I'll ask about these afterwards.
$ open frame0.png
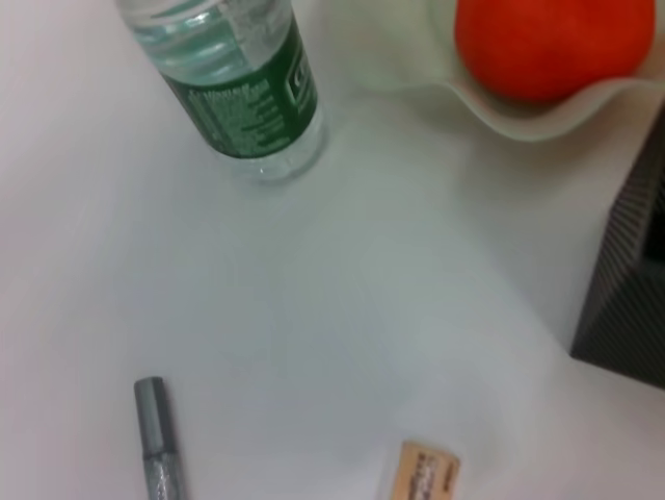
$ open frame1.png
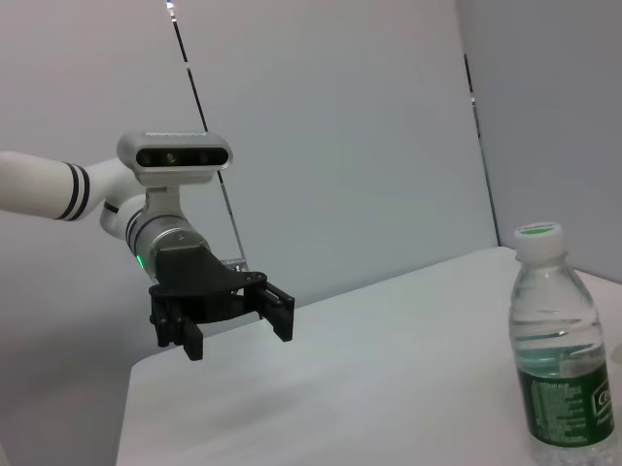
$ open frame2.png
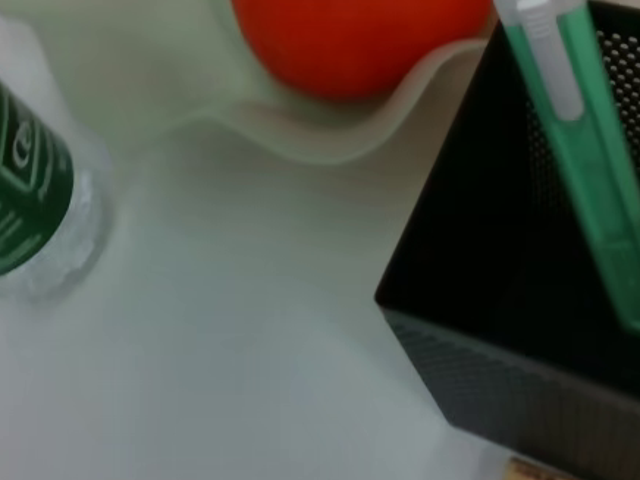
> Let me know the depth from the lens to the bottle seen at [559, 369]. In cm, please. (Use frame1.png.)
Roughly 39.4 cm from the viewpoint.
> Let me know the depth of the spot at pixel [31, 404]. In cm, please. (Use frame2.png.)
Approximately 29.1 cm.
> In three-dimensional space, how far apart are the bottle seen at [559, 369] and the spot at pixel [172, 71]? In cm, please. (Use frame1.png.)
Around 63.2 cm.
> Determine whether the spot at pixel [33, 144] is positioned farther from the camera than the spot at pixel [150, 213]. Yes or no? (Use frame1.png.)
Yes.
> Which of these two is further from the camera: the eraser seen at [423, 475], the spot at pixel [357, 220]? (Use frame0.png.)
The spot at pixel [357, 220], by depth.
